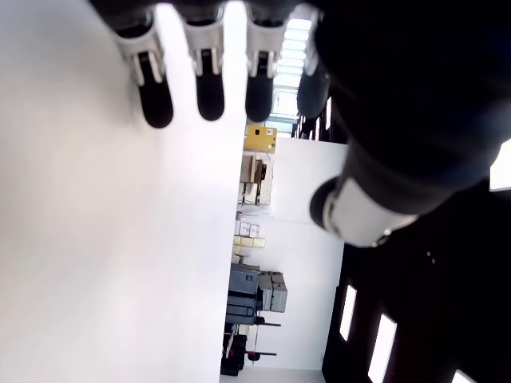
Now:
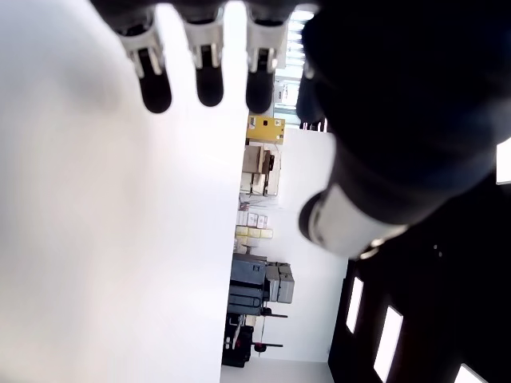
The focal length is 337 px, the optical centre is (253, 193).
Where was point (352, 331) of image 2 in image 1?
[346, 339]
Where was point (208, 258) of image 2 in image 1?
[208, 286]
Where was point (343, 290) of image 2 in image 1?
[336, 298]
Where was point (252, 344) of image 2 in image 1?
[246, 353]
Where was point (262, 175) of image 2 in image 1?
[254, 184]
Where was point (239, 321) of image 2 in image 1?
[232, 330]
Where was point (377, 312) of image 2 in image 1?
[371, 320]
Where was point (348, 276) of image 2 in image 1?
[341, 284]
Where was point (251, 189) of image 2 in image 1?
[243, 198]
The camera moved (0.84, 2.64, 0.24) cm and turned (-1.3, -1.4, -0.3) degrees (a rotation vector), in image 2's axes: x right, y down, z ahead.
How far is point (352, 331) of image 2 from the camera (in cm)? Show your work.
In image 1: (346, 339)
Lens distortion: too large to triangulate
Depth by eye ≈ 517.3 cm
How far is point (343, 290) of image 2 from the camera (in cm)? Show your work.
In image 1: (336, 298)
Lens distortion: too large to triangulate
Depth by eye ≈ 557.2 cm
